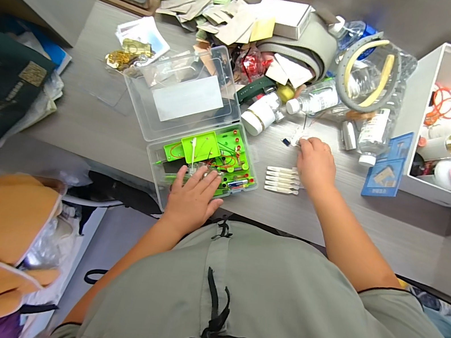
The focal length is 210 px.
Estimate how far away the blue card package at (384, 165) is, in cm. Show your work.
Endpoints: (413, 132), (362, 195)
Physical size: about 18.2 cm
Apparent size = sqrt((413 - 362)^2 + (195 - 132)^2) = 81 px
Depth = focal length * physical size / apparent size = 210 * 18.2 / 81 = 47.2 cm
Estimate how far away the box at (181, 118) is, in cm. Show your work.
Endpoints: (179, 55), (218, 198)
Physical size: about 34.9 cm
Apparent size = sqrt((218 - 179)^2 + (198 - 55)^2) = 148 px
Depth = focal length * physical size / apparent size = 210 * 34.9 / 148 = 49.5 cm
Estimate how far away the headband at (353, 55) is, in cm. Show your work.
Endpoints: (369, 35), (369, 112)
Physical size: about 17.0 cm
Apparent size = 112 - 35 = 77 px
Depth = focal length * physical size / apparent size = 210 * 17.0 / 77 = 46.4 cm
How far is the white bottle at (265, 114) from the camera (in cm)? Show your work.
Endpoints: (244, 125), (280, 101)
Physical size: about 10.4 cm
Apparent size = sqrt((280 - 244)^2 + (125 - 101)^2) = 43 px
Depth = focal length * physical size / apparent size = 210 * 10.4 / 43 = 50.8 cm
